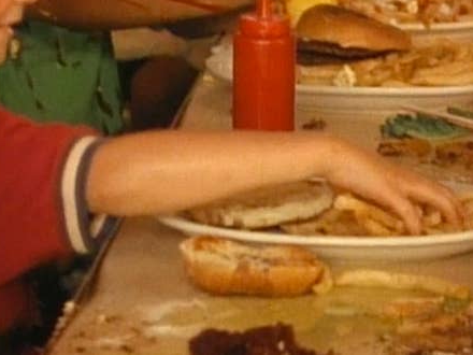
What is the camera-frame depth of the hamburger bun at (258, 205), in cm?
254.4
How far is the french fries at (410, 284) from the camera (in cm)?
248.8
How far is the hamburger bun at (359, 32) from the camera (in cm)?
305.3
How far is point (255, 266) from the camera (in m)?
2.469
